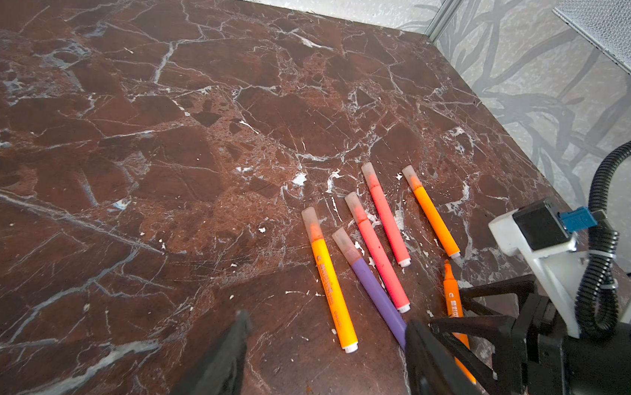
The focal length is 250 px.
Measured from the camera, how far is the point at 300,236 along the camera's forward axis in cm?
27.3

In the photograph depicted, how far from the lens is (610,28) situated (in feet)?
1.467

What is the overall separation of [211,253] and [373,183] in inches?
8.14

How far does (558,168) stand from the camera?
0.567m

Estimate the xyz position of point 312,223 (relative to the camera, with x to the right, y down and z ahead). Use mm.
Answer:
(-2, 26, 272)

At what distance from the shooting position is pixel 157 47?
13.19 inches

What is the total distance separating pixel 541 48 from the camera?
0.551 metres

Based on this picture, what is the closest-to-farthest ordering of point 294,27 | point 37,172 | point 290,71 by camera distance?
point 37,172, point 290,71, point 294,27

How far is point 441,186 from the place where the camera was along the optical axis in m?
0.394

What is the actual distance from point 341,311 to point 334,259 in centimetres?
5.3

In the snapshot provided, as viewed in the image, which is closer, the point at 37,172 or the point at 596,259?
the point at 596,259

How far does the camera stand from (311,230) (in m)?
0.269

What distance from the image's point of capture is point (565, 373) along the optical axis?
17.2 cm

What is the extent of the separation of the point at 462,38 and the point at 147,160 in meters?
0.828

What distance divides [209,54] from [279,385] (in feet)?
1.260

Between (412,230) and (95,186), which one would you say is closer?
(95,186)

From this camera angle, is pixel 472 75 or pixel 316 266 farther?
pixel 472 75

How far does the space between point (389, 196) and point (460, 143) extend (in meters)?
0.244

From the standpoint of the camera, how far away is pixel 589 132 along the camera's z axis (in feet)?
1.684

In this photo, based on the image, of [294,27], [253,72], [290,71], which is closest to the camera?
[253,72]

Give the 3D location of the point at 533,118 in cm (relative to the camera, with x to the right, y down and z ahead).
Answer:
(53.4, -17.9, 58.8)

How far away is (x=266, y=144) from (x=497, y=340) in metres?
0.289

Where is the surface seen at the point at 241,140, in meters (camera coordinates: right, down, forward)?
(-0.088, -0.064, 0.307)
